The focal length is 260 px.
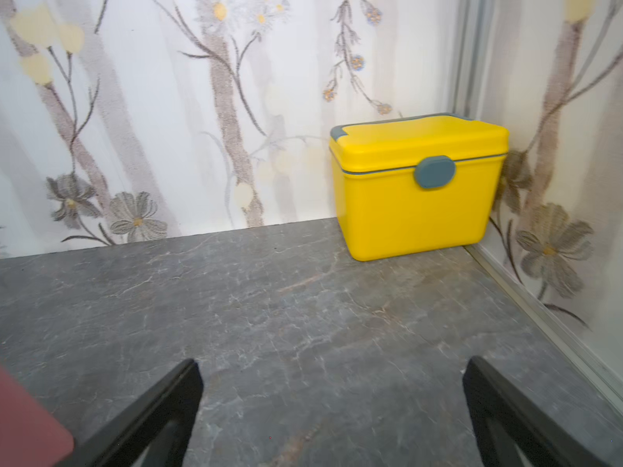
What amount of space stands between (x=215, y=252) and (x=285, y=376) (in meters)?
0.28

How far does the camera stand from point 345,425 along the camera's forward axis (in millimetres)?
209

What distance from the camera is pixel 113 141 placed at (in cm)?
46.3

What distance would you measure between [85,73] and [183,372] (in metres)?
0.53

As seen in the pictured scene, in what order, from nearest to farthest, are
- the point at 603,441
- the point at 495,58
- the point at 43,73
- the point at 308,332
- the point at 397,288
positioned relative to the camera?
the point at 603,441 → the point at 308,332 → the point at 397,288 → the point at 495,58 → the point at 43,73

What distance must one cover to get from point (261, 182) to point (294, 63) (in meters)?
0.19

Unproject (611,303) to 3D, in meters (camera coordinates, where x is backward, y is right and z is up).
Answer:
(-0.259, 0.317, -0.069)

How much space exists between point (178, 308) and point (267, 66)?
0.36 metres

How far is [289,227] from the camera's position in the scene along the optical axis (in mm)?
505

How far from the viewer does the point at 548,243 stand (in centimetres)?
32.4

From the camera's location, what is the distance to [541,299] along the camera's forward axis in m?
0.34

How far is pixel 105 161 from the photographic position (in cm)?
47.6

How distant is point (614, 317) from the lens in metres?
0.26

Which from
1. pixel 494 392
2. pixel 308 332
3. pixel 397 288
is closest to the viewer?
pixel 494 392

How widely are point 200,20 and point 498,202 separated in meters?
0.50

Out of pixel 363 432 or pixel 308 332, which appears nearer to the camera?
pixel 363 432

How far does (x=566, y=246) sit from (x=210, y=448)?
16.65 inches

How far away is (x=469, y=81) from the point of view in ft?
1.34

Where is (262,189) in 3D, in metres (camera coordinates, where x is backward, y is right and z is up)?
(-0.491, -0.088, 0.077)

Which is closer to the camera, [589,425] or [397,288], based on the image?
[589,425]

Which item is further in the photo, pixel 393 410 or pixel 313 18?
pixel 313 18

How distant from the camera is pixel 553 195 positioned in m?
0.31

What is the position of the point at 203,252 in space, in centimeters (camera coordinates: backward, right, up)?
(-47.5, -18.8, -3.1)
